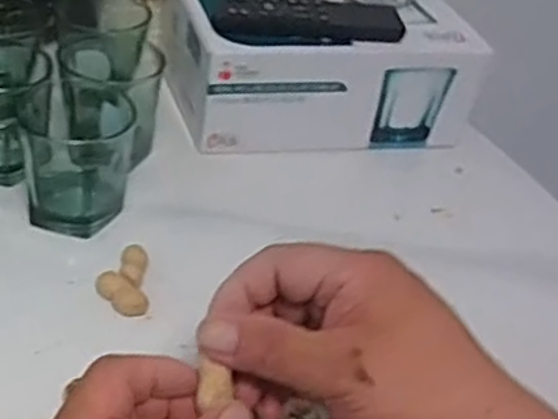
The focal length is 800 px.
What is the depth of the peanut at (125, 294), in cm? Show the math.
Endpoints: (101, 273), (144, 315)
True size ≈ 3.6 cm
Size in pixels = √((144 − 101)² + (315 − 273)²) = 60 px
Depth = focal length × true size / size in pixels = 800 × 3.6 / 60 = 48.0 cm
